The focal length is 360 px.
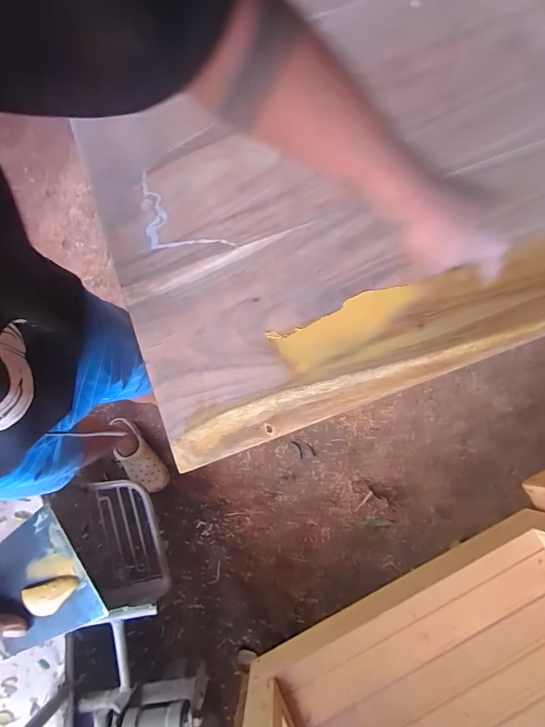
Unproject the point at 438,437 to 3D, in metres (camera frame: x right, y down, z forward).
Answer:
(0.541, 0.245, 1.147)

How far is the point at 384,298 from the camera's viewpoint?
17.39 inches

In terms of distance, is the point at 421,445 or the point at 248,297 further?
the point at 421,445

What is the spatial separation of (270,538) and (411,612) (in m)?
0.455

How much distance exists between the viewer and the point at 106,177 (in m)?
0.496

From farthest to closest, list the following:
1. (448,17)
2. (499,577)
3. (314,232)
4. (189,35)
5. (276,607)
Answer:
(276,607), (499,577), (448,17), (314,232), (189,35)

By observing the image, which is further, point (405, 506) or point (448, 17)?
point (405, 506)

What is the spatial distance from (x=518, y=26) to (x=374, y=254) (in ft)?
1.419

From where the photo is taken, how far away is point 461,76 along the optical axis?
52.2cm

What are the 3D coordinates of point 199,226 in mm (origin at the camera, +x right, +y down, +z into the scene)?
(-94, -175, 473)

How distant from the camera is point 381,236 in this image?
0.453 metres

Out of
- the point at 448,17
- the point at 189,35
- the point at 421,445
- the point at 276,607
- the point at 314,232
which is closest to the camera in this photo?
the point at 189,35

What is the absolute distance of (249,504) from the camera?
110.8cm

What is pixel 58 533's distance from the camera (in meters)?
0.331

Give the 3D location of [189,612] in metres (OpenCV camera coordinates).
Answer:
(-0.251, 0.760, 1.056)

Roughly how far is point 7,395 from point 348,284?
0.364 meters

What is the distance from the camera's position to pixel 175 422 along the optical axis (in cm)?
41.6

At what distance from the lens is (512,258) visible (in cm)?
45.0

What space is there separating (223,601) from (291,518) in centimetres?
31.5

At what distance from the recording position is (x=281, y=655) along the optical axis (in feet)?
2.528

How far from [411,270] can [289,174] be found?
202mm

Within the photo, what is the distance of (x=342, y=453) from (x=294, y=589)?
0.434m

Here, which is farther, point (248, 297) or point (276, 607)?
point (276, 607)
